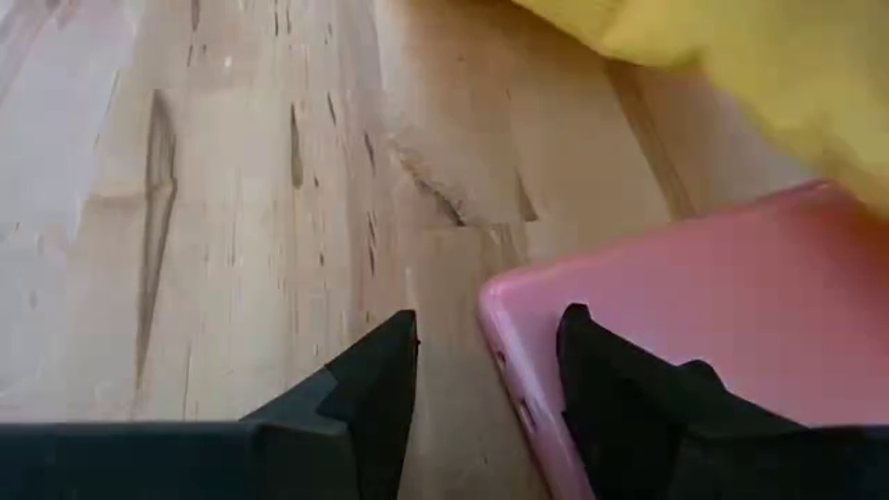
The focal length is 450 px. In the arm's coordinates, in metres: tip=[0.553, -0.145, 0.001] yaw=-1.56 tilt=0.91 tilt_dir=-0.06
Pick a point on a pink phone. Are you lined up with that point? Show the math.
Pink phone: at (748, 290)
Spot straight below the gripper: (489, 332)
Offset right in the image ≈ 0.062 m
Offset up in the image ≈ 0.007 m
Image right, in the arm's axes = (cos(yaw), sin(yaw)) = (cos(-1.56), sin(-1.56)) = (0.011, -1.000)
Image up, in the arm's axes = (-sin(yaw), cos(yaw)) = (1.000, 0.011)
Move = offset right × image right + offset up × image up = 0.062 × (0.011, -1.000) + 0.007 × (1.000, 0.011) = (0.008, -0.062) m
Goal = tip + move = (0.553, -0.145) + (0.008, -0.062) = (0.561, -0.207) m
Distance to move = √(0.008² + (-0.062)²) = 0.063 m
Lined up (within 0.02 m)? 0.063 ≥ 0.02, so no
